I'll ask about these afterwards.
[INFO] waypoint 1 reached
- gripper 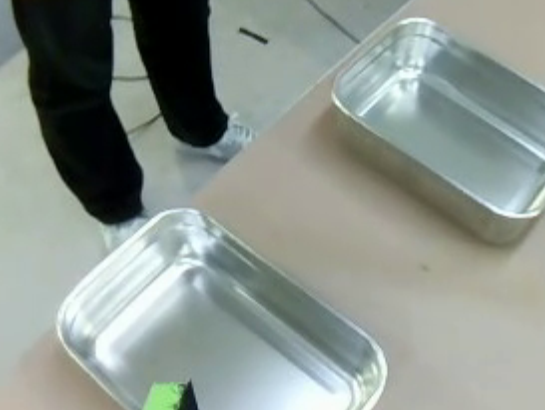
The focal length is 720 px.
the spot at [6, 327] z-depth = 4.8 feet.
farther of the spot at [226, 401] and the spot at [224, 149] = The spot at [224, 149].
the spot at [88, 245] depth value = 5.2 feet.
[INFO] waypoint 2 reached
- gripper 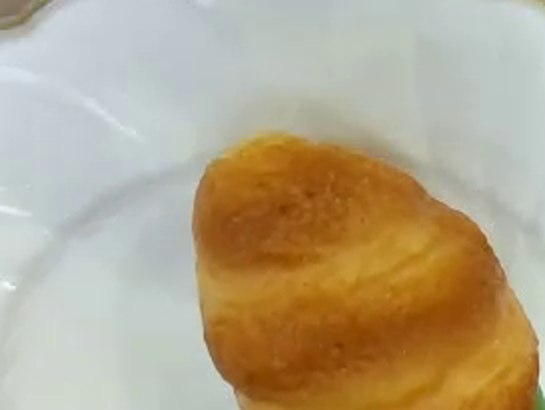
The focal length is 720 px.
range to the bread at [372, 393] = 0.3 feet.
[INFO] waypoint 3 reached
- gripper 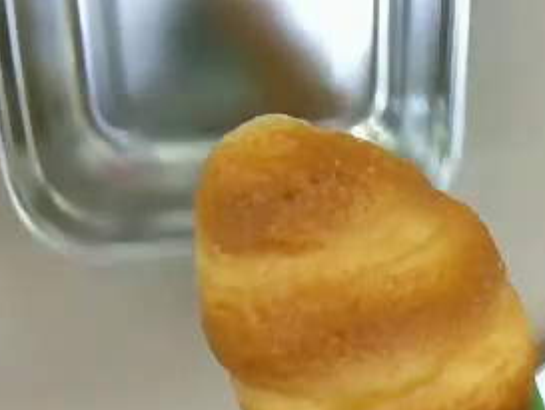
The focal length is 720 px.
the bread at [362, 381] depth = 0.3 feet.
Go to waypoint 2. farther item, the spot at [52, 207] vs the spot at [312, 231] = The spot at [52, 207].
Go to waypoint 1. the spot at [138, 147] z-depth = 5.6 feet.
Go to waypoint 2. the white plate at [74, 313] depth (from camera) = 0.5 feet.
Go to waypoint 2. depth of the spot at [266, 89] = 0.4 feet.
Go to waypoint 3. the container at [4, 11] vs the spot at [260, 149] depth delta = 0.3 feet.
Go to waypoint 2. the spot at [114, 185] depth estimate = 0.4 feet.
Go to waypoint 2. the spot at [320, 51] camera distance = 0.4 feet.
